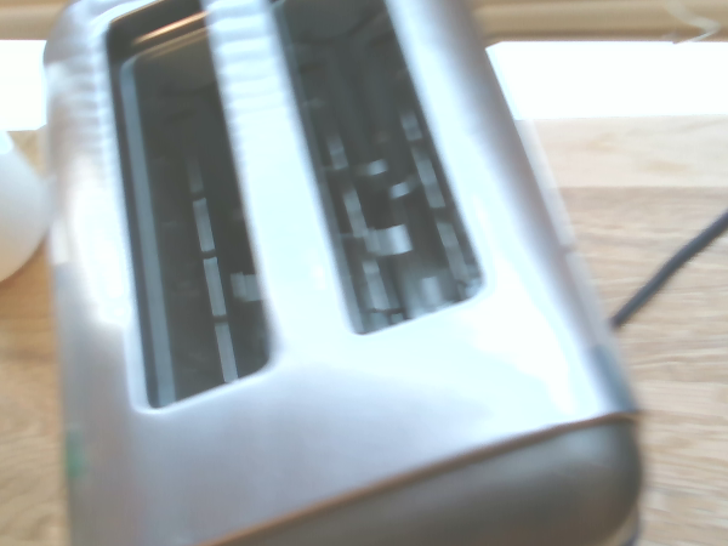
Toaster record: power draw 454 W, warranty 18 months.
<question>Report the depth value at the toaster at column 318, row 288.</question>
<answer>7.5 inches.</answer>
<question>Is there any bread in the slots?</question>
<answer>No, the slots look empty.</answer>
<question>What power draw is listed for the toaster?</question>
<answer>454 W</answer>
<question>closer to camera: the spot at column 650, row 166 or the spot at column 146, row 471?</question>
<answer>The spot at column 146, row 471.</answer>
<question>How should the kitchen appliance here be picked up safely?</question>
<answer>Make sure it is unplugged and cool, then grip it firmly by both sides of its body.</answer>
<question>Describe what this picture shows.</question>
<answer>A shiny metal two-slot toaster stands on a wooden surface, with a dark cord to its right and part of a white object at the left edge.</answer>
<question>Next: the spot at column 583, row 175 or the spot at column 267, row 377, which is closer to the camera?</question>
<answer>The spot at column 267, row 377.</answer>
